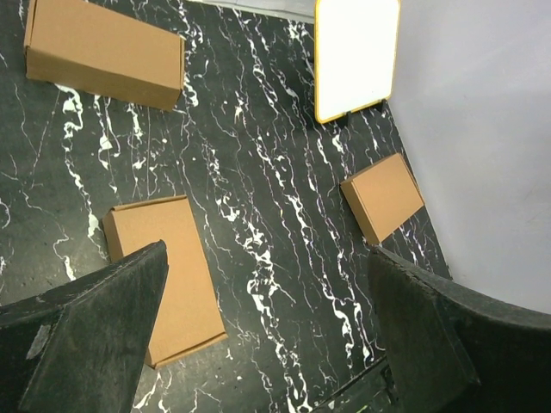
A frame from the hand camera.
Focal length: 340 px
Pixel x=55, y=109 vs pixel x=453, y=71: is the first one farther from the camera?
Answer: nope
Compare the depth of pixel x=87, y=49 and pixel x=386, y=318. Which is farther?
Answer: As for pixel x=87, y=49 and pixel x=386, y=318, the farther away is pixel x=87, y=49.
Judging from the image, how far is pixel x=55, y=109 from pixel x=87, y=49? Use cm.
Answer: distance from pixel x=55, y=109 to pixel x=87, y=49 is roughly 8.4 centimetres
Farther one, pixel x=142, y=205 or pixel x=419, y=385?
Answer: In this photo, of pixel x=142, y=205 and pixel x=419, y=385, the more distant one is pixel x=142, y=205.
